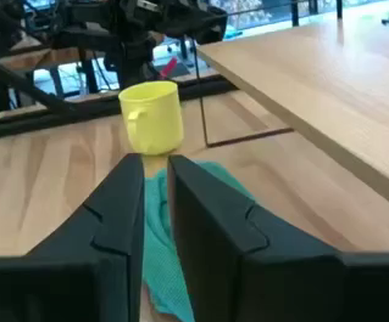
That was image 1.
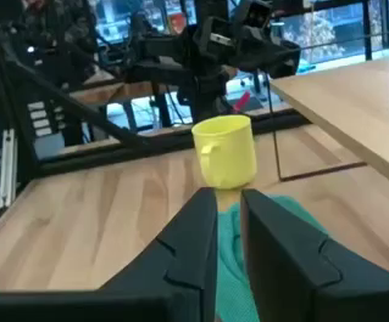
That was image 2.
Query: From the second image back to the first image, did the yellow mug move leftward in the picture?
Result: yes
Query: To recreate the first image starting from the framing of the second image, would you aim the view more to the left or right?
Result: right
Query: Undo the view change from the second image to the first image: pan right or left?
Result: left
